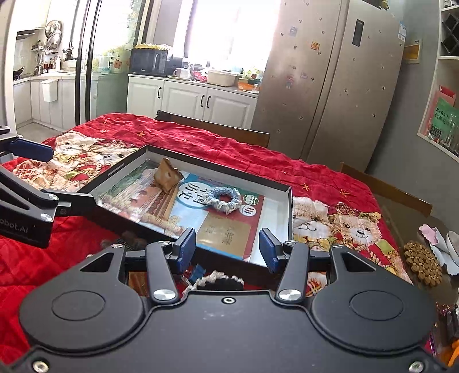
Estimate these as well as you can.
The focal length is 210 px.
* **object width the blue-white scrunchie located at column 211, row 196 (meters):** 0.06
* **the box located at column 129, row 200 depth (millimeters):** 331
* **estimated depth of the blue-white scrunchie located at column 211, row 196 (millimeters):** 367
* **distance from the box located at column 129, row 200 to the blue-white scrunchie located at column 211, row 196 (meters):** 0.14
